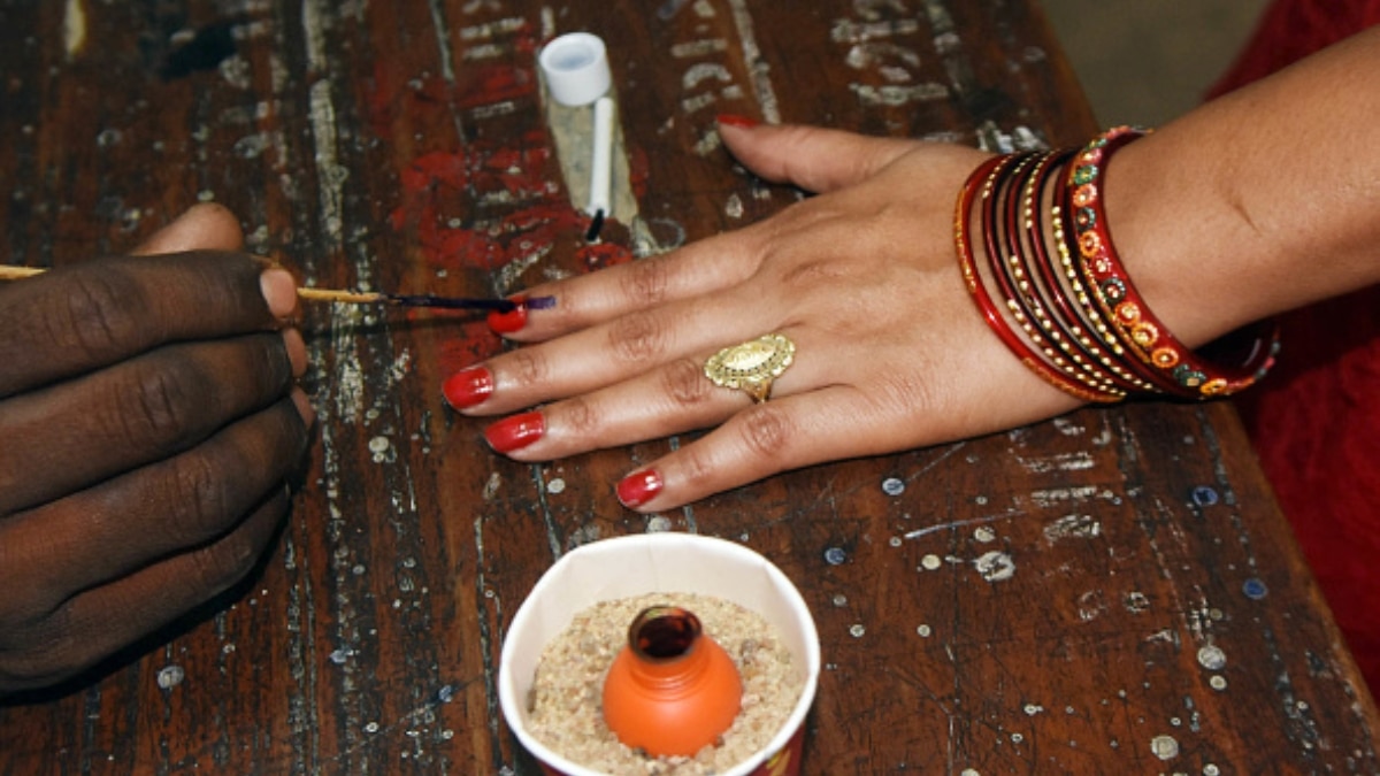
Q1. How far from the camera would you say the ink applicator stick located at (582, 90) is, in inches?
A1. ~24.8 inches

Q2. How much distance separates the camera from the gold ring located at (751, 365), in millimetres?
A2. ~557 millimetres

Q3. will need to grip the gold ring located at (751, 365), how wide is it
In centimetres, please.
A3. ~1.7 centimetres

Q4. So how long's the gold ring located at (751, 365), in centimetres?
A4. ~2.5 centimetres

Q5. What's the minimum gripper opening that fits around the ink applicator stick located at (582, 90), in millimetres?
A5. ~19 millimetres

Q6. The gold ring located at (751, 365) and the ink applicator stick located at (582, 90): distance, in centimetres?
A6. ~12.4 centimetres

